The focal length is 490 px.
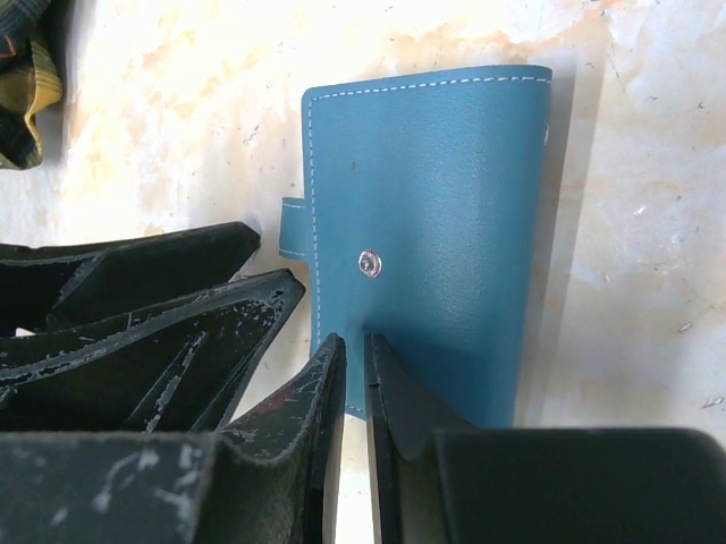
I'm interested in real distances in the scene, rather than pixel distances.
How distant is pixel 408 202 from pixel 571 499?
0.11 metres

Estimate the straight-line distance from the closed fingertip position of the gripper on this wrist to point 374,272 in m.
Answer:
0.02

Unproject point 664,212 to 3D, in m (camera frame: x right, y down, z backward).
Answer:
(0.070, -0.014, -0.112)

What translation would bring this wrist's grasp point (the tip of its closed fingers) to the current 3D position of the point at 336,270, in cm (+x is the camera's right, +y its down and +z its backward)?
(-0.7, -2.2, -0.5)

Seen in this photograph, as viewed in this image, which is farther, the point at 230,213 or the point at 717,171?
the point at 230,213

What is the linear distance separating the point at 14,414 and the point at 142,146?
180 mm

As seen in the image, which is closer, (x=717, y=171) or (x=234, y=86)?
(x=717, y=171)

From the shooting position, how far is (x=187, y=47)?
0.772ft

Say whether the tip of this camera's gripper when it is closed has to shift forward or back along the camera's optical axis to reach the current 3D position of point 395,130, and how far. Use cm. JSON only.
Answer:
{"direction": "back", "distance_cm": 1.8}

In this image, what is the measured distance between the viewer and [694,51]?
0.11 metres

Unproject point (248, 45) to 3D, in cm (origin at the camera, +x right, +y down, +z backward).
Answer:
(-4.8, -9.5, -20.6)

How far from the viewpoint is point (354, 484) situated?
180 mm

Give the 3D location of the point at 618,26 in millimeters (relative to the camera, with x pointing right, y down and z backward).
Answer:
(62, -59, -116)

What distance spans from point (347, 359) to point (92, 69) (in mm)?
269

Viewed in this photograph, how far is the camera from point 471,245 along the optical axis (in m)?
0.12

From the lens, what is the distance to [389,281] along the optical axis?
0.461ft

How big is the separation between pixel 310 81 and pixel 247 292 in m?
0.08

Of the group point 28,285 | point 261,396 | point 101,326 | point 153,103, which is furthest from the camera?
point 153,103

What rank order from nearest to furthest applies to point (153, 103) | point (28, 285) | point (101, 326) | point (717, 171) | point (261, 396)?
point (717, 171), point (101, 326), point (28, 285), point (261, 396), point (153, 103)

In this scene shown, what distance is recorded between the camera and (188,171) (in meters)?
0.24

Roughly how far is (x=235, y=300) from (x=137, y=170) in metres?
0.16

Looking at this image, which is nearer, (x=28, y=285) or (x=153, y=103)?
(x=28, y=285)

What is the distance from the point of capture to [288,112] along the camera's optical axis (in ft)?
0.63

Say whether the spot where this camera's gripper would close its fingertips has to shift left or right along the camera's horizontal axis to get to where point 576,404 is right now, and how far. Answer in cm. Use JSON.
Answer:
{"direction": "right", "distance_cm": 5.8}

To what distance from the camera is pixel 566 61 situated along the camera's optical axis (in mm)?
124

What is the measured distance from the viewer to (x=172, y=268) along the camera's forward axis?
193 mm

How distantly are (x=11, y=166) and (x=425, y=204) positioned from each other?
0.33 metres
